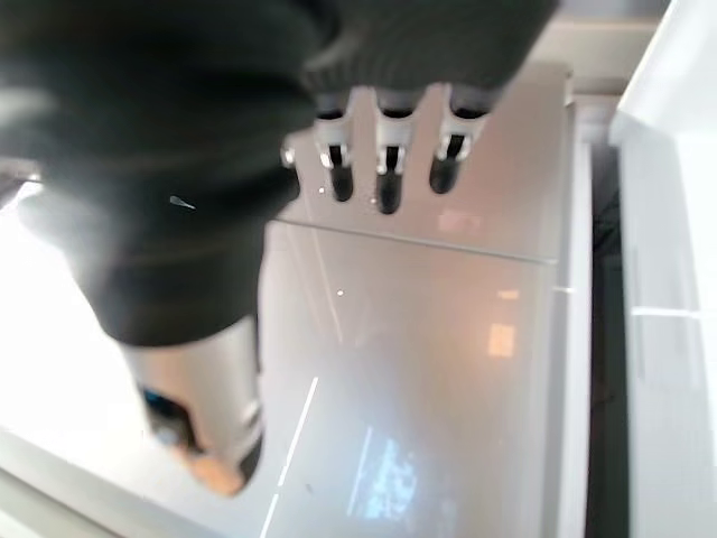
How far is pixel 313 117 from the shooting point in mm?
65

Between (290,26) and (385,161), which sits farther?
(385,161)

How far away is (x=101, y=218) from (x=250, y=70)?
31 mm

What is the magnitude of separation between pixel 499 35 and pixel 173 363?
0.295 ft

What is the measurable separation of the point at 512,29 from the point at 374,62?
0.090ft

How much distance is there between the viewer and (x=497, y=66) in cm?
7.6

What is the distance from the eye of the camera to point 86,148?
0.156 feet

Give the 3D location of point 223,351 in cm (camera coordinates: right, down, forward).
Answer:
(-2.6, 1.4, 7.7)

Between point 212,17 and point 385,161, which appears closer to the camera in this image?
point 212,17

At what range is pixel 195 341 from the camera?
0.069m

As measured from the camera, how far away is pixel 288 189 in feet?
0.230

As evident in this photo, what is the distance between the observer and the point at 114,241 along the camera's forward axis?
0.181 ft

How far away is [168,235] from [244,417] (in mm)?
54

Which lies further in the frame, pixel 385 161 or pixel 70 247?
pixel 385 161

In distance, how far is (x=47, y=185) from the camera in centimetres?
4.9

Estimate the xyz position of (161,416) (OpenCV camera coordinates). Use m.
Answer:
(-0.039, 0.028, 0.077)

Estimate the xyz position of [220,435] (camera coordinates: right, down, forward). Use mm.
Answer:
(-30, 36, 86)

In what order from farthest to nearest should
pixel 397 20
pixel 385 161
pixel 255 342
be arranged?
pixel 385 161 > pixel 255 342 > pixel 397 20

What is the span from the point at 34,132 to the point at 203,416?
2.35 inches

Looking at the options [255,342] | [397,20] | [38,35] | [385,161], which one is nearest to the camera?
[38,35]

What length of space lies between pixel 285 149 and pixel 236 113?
0.039ft

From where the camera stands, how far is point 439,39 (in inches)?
2.60

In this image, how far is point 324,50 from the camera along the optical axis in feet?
0.189
